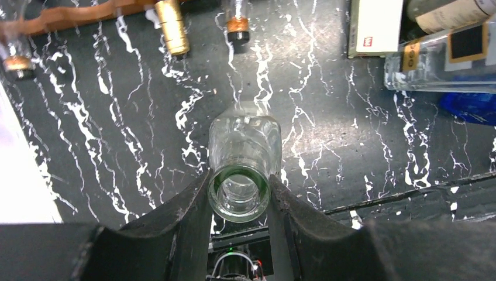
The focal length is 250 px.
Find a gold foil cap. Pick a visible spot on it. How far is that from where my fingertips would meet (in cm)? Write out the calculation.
Where the fingertips would meet: at (239, 173), depth ≈ 14.9 cm
Gold foil cap: at (176, 30), depth ≈ 32.2 cm
Ahead = object depth - fingertip depth = 32.2 - 14.9 = 17.3 cm
Right of the fingertips ≈ -8.4 cm
Down from the fingertips ≈ -16.1 cm
Distance = √(ahead² + right² + down²) = √(17.3² + (-8.4)² + (-16.1)²) = 25.1 cm
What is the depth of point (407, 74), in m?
0.311
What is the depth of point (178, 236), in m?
0.066
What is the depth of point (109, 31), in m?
0.361
